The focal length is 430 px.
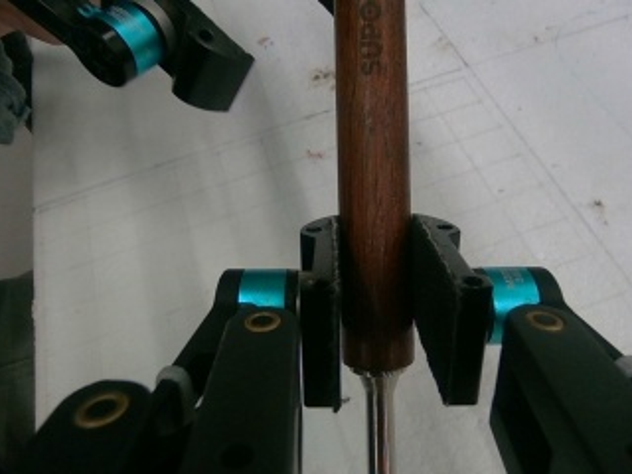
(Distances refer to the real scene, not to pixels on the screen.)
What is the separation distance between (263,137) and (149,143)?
63 millimetres

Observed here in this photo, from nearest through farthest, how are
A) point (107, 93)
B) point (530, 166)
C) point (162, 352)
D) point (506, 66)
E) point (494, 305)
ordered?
1. point (494, 305)
2. point (162, 352)
3. point (530, 166)
4. point (506, 66)
5. point (107, 93)

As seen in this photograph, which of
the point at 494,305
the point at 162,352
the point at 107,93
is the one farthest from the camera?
the point at 107,93

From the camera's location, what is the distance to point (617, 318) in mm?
168

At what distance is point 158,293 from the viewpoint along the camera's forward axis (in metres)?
0.195

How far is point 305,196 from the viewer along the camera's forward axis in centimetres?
21.1

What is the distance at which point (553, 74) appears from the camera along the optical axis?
0.232m

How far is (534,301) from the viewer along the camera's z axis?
0.072 meters

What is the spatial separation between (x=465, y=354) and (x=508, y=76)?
212 millimetres

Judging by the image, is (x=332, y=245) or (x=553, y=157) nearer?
(x=332, y=245)

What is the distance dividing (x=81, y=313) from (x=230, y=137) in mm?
112

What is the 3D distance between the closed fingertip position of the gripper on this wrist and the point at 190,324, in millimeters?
105

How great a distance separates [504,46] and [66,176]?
0.256 meters

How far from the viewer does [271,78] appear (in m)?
0.252

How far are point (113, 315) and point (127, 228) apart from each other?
0.044m

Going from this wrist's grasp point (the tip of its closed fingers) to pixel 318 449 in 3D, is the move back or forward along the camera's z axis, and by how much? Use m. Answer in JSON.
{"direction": "forward", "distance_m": 0.047}

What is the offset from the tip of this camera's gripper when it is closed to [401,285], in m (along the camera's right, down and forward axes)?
(0.004, 0.004, -0.025)

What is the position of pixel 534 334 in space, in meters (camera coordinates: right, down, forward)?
(0.032, 0.014, 0.061)

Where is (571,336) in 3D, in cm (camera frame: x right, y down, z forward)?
(3.7, 1.5, 6.1)

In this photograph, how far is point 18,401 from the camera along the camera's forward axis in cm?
24.7

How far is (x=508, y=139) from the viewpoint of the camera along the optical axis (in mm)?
214

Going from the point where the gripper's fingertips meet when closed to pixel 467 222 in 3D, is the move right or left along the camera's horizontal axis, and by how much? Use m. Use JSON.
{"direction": "right", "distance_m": 0.056}

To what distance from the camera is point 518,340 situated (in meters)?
0.062

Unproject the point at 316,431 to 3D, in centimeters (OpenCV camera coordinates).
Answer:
(0.0, 7.3, 16.1)

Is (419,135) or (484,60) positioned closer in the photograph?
(419,135)

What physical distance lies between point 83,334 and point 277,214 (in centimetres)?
10.0
